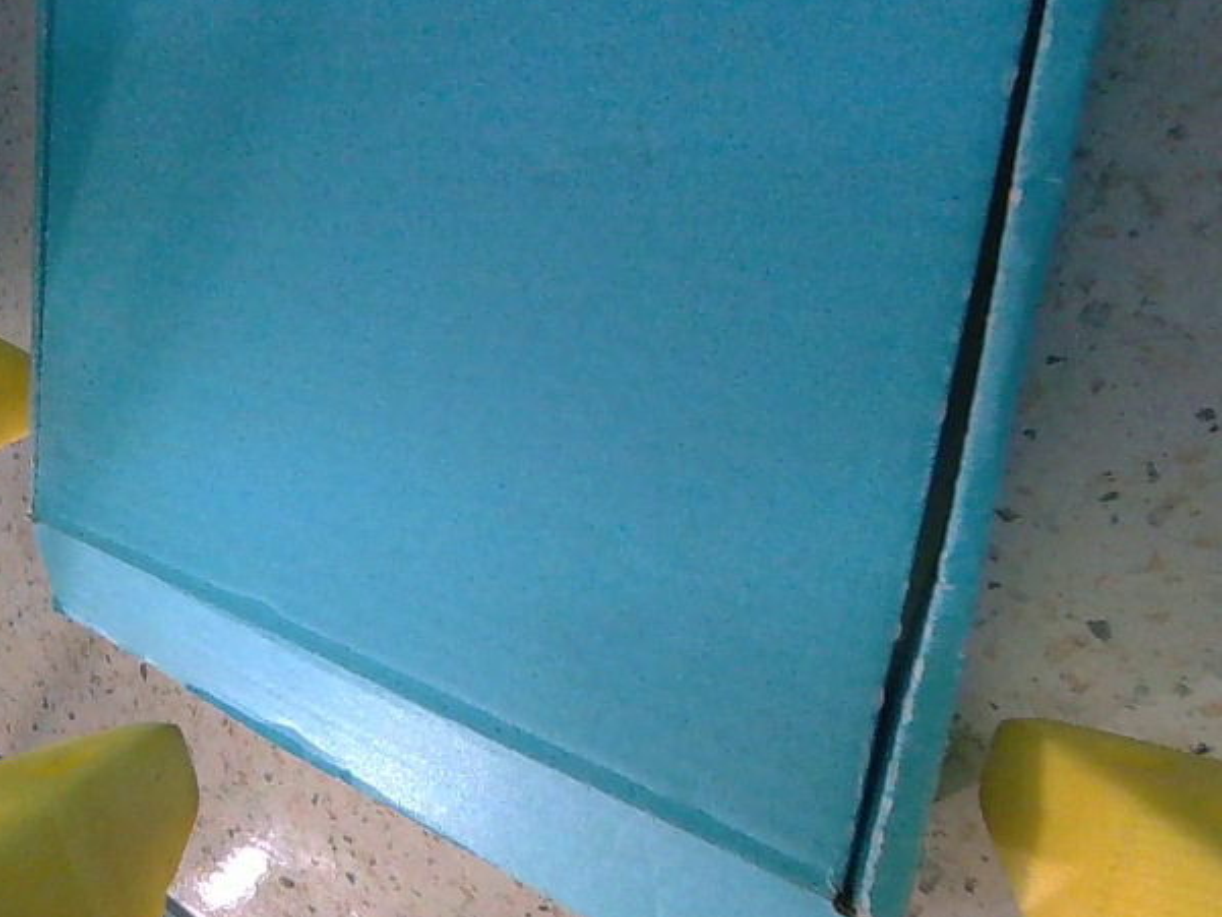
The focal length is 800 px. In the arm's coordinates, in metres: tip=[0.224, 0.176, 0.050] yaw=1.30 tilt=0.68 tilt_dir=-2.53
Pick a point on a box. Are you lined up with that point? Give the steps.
Box: at (511, 358)
Spot straight below the gripper: (639, 727)
Offset right in the picture ≈ -0.019 m
Offset up in the picture ≈ 0.050 m
Picture right, in the arm's axes = (cos(yaw), sin(yaw)) = (cos(1.30), sin(1.30)) = (0.267, 0.964)
Picture up, in the arm's axes = (-sin(yaw), cos(yaw)) = (-0.964, 0.267)
Move = offset right × picture right + offset up × picture up = -0.019 × (0.267, 0.964) + 0.050 × (-0.964, 0.267) = (-0.053, -0.005) m
Goal = tip + move = (0.224, 0.176) + (-0.053, -0.005) = (0.171, 0.171) m
Length of the move = √((-0.053)² + (-0.005)²) = 0.053 m
Lined up (within 0.02 m)? 0.053 ≥ 0.02, so no
